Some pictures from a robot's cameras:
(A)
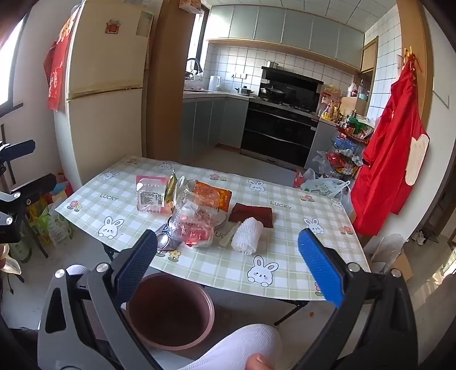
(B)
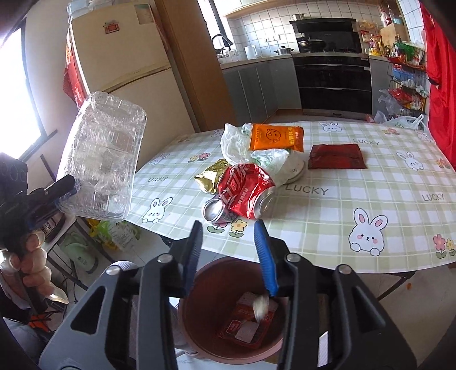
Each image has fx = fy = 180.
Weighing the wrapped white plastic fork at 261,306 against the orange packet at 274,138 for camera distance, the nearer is the orange packet.
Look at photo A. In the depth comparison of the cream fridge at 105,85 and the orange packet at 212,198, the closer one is the orange packet.
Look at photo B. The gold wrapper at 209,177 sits 45cm from the camera.
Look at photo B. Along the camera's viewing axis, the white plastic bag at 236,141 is 39cm out.
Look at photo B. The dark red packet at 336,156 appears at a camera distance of 37cm.
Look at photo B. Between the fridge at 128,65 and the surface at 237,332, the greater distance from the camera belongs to the fridge at 128,65.
